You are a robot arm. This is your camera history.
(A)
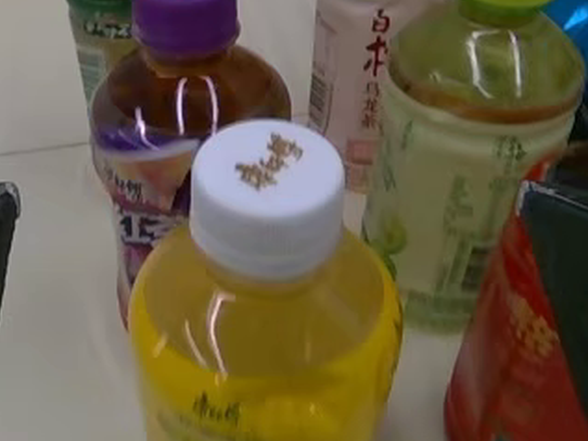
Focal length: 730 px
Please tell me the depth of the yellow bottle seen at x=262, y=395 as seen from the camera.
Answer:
about 154 mm
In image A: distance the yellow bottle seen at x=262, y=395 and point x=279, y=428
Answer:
about 8 mm
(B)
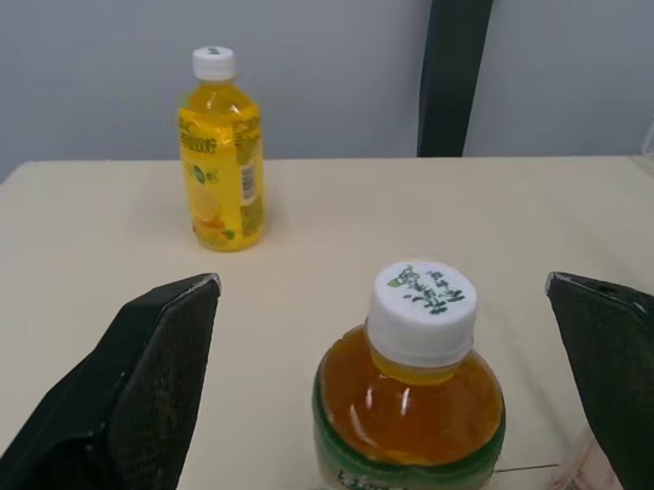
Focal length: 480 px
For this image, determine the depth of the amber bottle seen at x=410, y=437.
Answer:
about 133 mm
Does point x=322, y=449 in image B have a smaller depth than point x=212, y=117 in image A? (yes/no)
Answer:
yes
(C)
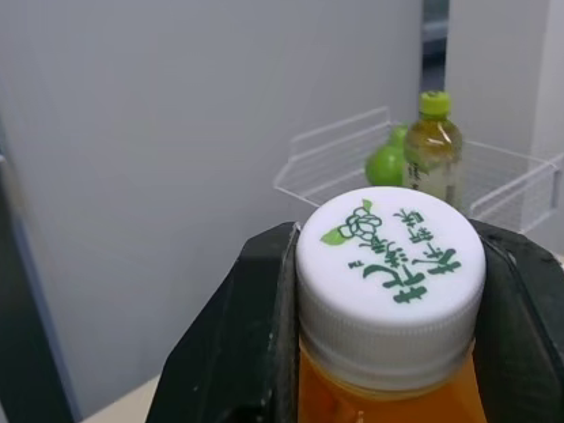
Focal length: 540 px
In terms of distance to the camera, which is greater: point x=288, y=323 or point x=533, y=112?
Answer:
point x=533, y=112
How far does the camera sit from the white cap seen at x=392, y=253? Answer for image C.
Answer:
about 84 mm
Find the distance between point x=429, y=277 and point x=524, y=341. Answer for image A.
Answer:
about 76 mm
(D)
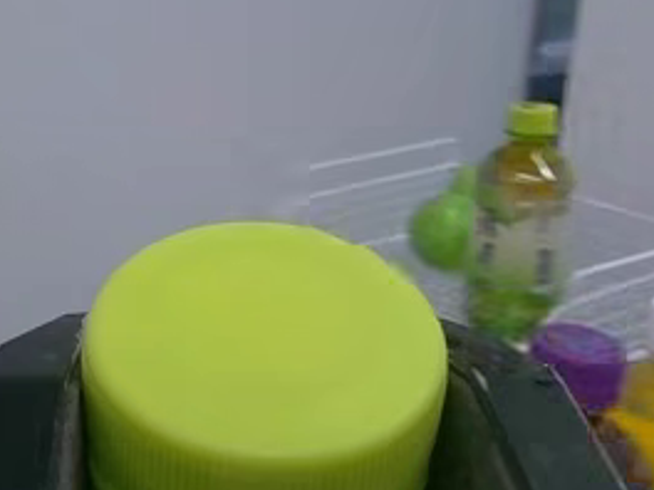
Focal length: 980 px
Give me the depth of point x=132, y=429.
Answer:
about 74 mm
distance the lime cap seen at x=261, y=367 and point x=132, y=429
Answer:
about 12 mm
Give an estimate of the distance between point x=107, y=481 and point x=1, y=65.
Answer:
about 736 mm
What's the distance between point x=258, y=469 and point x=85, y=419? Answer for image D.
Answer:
about 17 mm
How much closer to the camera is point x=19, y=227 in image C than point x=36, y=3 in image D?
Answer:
115 mm
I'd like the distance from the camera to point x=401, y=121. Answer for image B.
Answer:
about 725 mm
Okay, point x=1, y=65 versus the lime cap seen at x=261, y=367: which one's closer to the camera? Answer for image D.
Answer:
the lime cap seen at x=261, y=367
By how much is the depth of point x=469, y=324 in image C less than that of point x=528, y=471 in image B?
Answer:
166 mm
